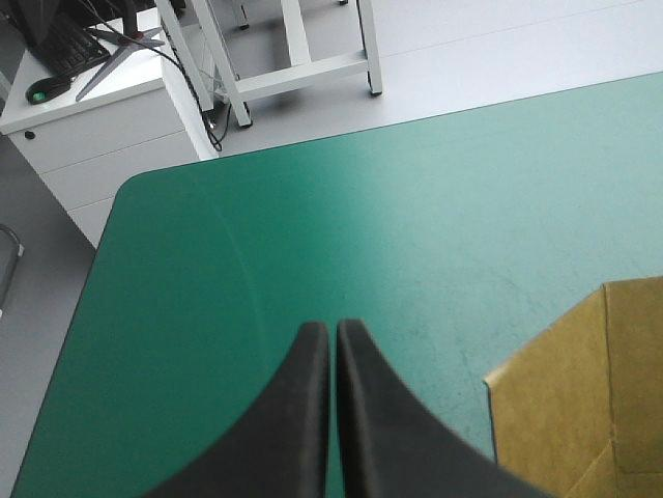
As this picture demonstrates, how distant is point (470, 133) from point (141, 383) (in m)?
0.424

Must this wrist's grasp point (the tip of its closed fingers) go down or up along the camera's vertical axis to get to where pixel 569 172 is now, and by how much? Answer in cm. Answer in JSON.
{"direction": "up", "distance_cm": 8.2}

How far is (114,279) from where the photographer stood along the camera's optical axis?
1.732 ft

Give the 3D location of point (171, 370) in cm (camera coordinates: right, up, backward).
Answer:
(-13.2, -12.5, -43.7)

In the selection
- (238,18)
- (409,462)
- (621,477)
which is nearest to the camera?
(409,462)

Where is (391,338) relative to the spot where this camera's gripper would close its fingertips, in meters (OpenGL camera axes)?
(0.050, -0.062, -0.297)

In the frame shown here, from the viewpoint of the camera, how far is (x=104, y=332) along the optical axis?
481mm

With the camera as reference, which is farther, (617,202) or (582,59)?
(582,59)

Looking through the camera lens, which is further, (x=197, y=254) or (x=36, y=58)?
(x=36, y=58)

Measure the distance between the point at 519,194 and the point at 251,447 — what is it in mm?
478

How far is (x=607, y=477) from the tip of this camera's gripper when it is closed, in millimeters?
258

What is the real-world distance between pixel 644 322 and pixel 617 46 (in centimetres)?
214.1

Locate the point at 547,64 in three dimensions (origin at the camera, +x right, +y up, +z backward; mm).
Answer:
(856, 618, -2012)

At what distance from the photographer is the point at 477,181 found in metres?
0.525

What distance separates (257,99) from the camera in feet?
7.499

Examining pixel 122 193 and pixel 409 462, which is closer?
pixel 409 462

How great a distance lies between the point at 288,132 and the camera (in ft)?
6.743

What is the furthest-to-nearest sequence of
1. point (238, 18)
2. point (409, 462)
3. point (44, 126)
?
point (238, 18) → point (44, 126) → point (409, 462)

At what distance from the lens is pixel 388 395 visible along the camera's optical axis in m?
0.084

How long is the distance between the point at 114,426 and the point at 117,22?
1490 mm

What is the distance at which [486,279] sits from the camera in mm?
439

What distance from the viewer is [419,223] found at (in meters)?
0.501

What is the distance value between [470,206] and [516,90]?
63.64 inches

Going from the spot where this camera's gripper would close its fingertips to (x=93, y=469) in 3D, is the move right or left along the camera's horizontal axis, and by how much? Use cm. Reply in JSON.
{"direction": "left", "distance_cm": 17.7}

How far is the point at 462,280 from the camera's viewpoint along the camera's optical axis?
44.3cm

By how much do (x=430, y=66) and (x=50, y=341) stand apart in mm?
1748

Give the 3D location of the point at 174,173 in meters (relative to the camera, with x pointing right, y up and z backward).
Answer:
(-0.190, 0.062, -0.640)
